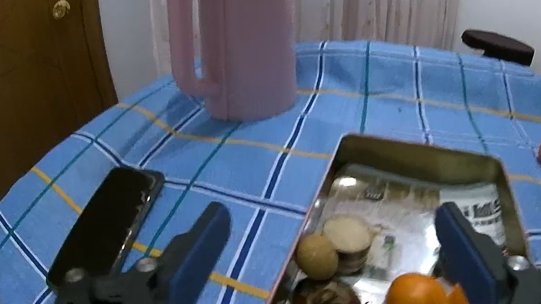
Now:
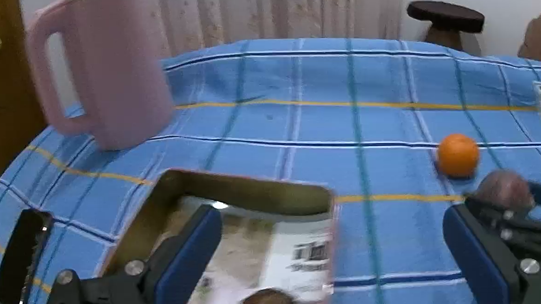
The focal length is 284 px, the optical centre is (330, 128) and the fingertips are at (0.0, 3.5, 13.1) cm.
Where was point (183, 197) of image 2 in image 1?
[348, 164]
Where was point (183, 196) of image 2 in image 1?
[348, 163]
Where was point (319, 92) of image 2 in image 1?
[437, 94]
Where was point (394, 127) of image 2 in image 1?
[503, 129]
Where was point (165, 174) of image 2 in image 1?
[345, 138]
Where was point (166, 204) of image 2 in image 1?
[335, 169]
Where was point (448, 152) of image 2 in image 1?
out of view
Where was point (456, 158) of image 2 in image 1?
out of view
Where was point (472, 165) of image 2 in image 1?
out of view
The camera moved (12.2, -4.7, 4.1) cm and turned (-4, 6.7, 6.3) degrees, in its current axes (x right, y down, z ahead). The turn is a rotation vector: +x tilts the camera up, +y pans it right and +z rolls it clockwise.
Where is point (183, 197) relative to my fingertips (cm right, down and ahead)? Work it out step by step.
Match in image 1: (348, 164)
Lens distortion: too large to triangulate
Depth ≈ 22.8 cm
Right of the camera ≈ -13.5 cm
Down from the camera ≈ 6.3 cm
From the fingertips = (right, down, depth) - fingertips = (-13.5, 6.3, 22.8) - (0.0, 3.5, 13.1) = (-13.5, 2.8, 9.7) cm
Between the fingers? no
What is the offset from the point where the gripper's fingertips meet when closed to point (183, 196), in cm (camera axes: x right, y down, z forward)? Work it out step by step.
Match in image 1: (348, 163)
Lens distortion: too large to triangulate
Depth ≈ 22.8 cm
Right of the camera ≈ -13.4 cm
Down from the camera ≈ 6.2 cm
From the fingertips = (right, down, depth) - fingertips = (-13.4, 6.2, 22.8) - (0.0, 3.5, 13.1) = (-13.4, 2.7, 9.7) cm
Between the fingers? no
